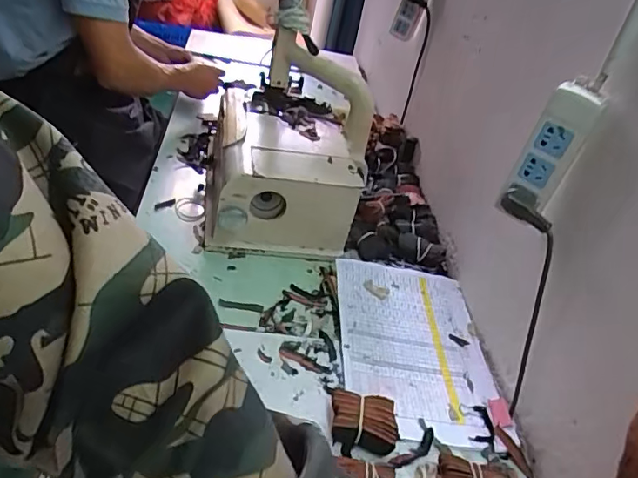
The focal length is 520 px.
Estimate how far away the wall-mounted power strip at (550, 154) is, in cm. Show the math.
Edges: (588, 82), (523, 206)
Physical span ~ 16.2 cm
Apparent span = sqrt((588 - 523)**2 + (206 - 82)**2) = 140 px
Distance = focal length * physical span / apparent span = 520 * 16.2 / 140 = 60.2 cm
